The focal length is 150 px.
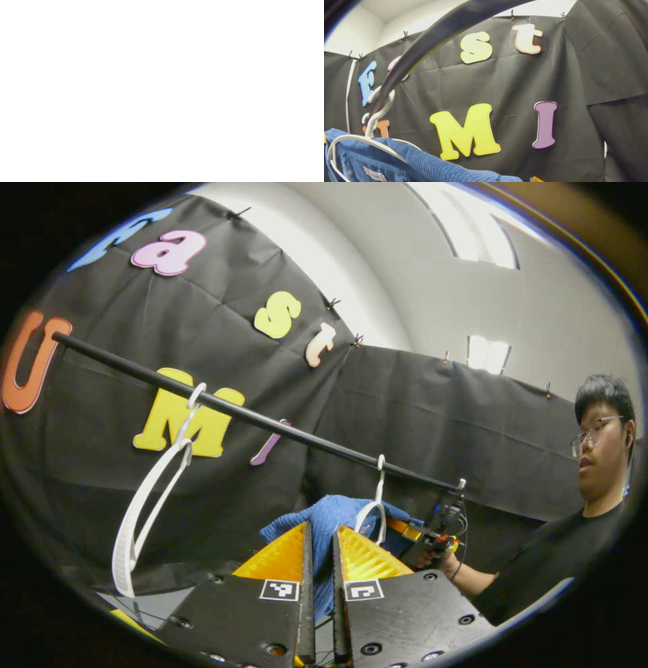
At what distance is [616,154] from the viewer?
1.520ft

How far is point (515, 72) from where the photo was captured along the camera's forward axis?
800 mm

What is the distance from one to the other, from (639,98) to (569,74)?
0.49 meters

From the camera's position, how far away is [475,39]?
3.006 ft

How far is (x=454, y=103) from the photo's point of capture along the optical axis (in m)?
0.77

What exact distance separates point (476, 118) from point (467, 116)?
0.175 ft

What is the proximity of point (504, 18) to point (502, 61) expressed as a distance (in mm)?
446

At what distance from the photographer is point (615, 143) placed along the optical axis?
0.47 meters

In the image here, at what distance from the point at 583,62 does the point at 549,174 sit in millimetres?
789

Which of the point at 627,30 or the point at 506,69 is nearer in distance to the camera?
the point at 627,30

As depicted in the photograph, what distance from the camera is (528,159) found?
65.2 centimetres

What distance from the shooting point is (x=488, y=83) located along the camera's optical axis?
31.45 inches

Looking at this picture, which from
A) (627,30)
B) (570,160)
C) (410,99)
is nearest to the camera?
(627,30)

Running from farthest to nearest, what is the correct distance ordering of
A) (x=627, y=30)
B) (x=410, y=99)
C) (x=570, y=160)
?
(x=410, y=99), (x=570, y=160), (x=627, y=30)

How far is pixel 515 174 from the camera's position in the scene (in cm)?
63.1

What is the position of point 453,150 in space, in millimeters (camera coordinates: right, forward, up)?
(-180, 692, -328)

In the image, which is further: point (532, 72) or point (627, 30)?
point (532, 72)

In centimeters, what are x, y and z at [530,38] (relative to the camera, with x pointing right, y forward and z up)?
(26.5, 89.6, 41.1)

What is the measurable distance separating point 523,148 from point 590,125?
1.388 feet

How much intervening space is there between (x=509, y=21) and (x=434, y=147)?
104.8cm

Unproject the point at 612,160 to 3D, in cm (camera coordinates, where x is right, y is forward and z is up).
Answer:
(67.9, 49.4, -40.7)

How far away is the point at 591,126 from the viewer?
2.138 feet

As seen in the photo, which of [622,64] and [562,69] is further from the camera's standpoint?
[562,69]
